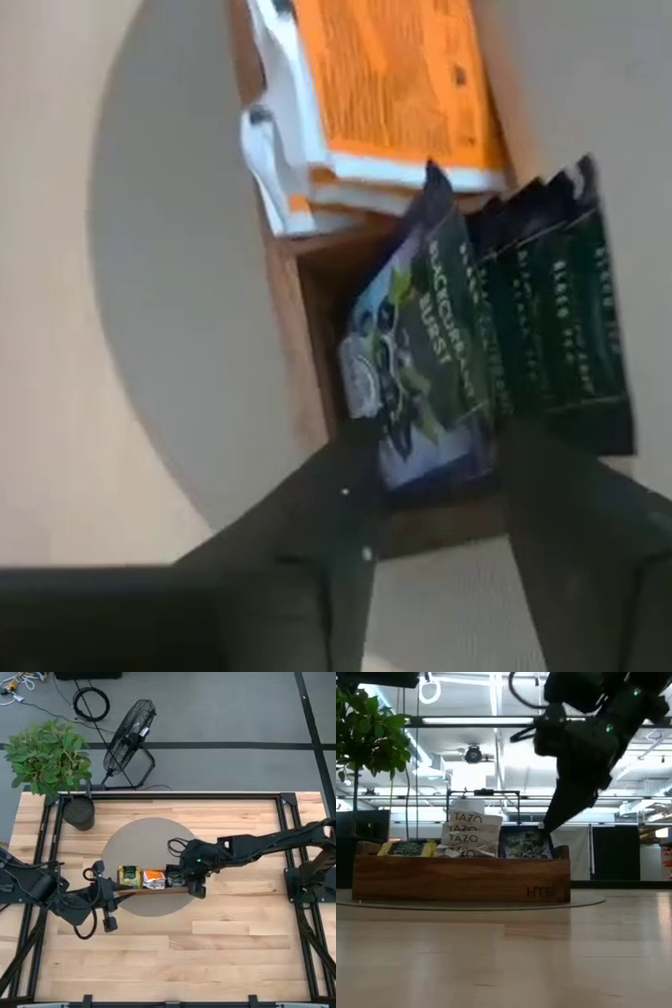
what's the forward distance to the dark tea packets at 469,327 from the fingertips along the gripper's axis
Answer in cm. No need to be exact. 2 cm.
